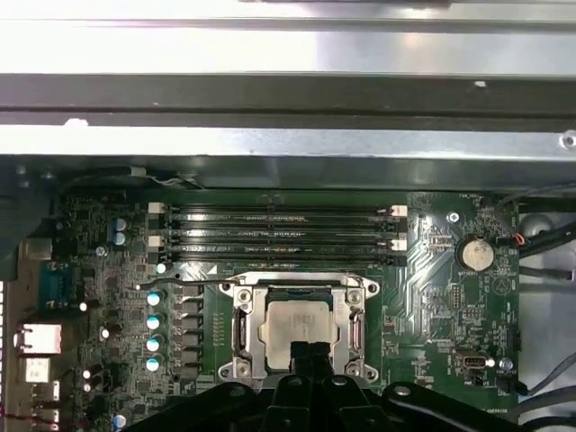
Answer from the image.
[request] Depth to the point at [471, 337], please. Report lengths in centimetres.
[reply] 22.9 centimetres
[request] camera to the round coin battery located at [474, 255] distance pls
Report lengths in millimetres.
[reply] 224 millimetres
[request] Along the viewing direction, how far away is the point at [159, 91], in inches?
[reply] 3.2 inches
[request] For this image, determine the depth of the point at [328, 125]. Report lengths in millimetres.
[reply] 83 millimetres
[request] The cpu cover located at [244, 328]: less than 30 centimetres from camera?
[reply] yes
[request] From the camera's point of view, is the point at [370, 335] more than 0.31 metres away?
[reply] no
